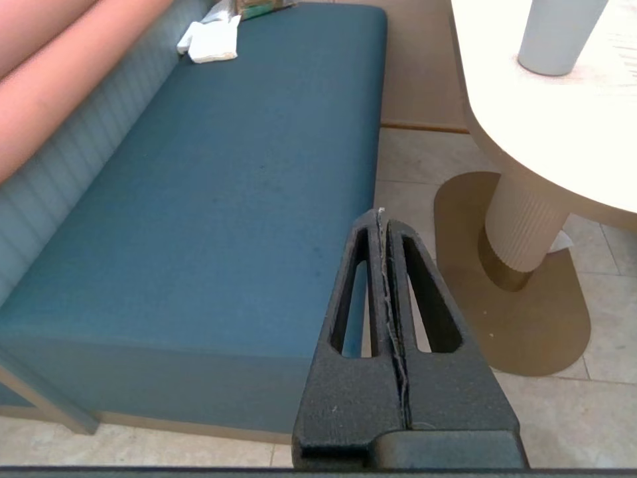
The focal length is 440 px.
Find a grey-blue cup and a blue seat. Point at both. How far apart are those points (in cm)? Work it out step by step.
Grey-blue cup: at (555, 34), depth ≈ 43.2 cm
Blue seat: at (160, 314), depth ≈ 57.8 cm
Gap across the image ≈ 54.8 cm
Depth gap = 57.8 - 43.2 = 14.6 cm
Distance = √(gap across the image² + depth gap²) = √(54.8² + 14.6²) = 56.7 cm
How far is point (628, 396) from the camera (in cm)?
106.2
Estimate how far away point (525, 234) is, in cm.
102.4
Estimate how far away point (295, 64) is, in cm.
104.3
